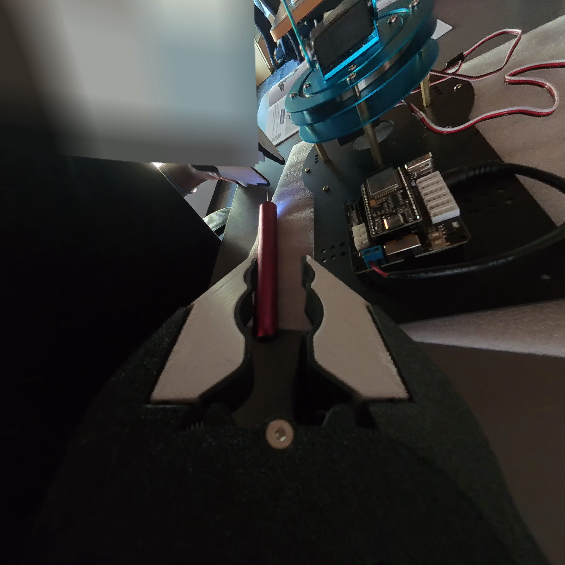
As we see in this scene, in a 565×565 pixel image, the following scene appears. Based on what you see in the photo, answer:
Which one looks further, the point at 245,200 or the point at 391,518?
the point at 245,200

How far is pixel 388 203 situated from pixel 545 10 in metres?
0.269

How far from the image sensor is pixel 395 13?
0.183 meters

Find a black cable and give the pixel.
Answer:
(504, 259)

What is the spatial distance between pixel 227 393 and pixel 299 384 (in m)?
0.101

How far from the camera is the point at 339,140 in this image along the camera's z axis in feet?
0.778

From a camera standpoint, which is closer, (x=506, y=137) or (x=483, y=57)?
(x=506, y=137)

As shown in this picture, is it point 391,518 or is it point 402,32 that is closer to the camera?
point 391,518

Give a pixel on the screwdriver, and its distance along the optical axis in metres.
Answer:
(266,275), 0.204 metres

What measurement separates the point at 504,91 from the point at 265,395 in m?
0.296

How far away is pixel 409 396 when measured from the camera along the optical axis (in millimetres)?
63

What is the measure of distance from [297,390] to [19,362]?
0.579 ft

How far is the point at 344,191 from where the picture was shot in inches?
8.62

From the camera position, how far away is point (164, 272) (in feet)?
0.856

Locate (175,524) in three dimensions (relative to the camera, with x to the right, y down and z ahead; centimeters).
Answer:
(-1.8, 4.1, 4.0)

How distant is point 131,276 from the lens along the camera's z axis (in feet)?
0.730

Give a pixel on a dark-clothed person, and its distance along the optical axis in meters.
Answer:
[91,275], 0.192 meters

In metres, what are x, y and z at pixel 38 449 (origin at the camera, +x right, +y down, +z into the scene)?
(-0.151, 0.103, 0.147)

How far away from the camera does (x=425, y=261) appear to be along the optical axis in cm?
14.1

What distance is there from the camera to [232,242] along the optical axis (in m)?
0.314
